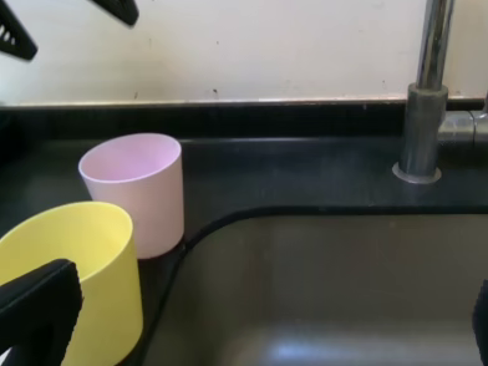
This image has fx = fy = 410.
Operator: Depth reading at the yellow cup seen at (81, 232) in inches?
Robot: 10.5 inches or so.
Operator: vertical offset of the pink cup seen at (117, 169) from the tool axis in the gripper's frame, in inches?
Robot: Go 3.8 inches down.
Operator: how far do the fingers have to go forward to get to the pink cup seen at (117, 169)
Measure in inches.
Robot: Estimated 8.4 inches.
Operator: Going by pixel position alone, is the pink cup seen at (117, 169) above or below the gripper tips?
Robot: In the frame, the pink cup seen at (117, 169) is above the gripper tips.
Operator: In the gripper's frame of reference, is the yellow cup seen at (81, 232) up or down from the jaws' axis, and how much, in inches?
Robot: Shift 3.9 inches down.
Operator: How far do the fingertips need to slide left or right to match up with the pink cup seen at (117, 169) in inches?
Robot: It comes to 5.3 inches left.
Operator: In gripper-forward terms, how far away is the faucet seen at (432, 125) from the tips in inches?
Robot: Estimated 10.6 inches.
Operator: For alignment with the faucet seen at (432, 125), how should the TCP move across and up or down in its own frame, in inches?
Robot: Go 5.4 inches right and 3.2 inches down.
